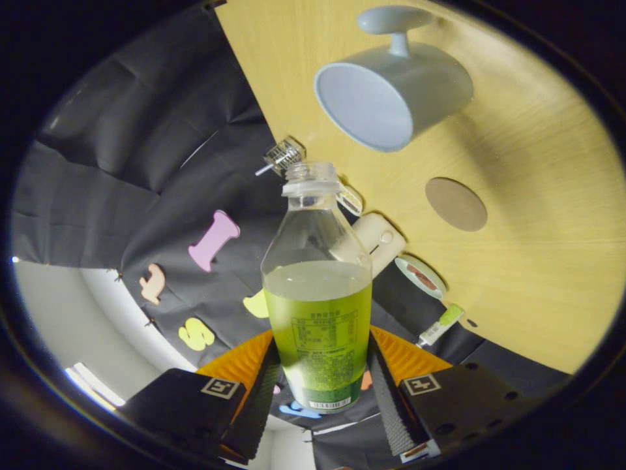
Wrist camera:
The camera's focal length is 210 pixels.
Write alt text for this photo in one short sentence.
A robot gripper holds an uncapped plastic bottle with a green label beside a light wooden table with a blue-grey cup on it.
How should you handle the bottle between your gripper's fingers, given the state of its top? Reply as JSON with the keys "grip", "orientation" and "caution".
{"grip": "firm enough to hold it without squeezing the plastic in", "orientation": "keep it upright", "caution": "there is no cap on it, so any liquid inside could spill if it is tipped"}
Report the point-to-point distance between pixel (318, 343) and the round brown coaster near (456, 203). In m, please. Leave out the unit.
0.301
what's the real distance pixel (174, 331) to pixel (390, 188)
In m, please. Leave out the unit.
1.343
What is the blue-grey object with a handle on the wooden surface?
A cup or mug
